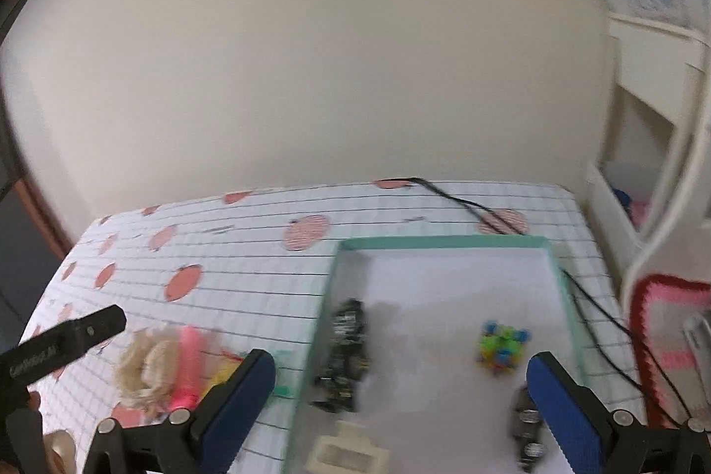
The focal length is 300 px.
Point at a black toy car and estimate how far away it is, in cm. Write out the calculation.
Position in the image: (344, 368)
Edge pixels: (329, 351), (369, 363)
Size in pixels = sqrt((369 - 329)**2 + (363 - 351)**2) = 42 px
True size ~ 3.6 cm
Distance = focal length * true size / size in pixels = 300 * 3.6 / 42 = 25.7 cm
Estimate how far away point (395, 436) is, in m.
0.209
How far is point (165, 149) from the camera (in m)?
0.424
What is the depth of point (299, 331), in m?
0.281
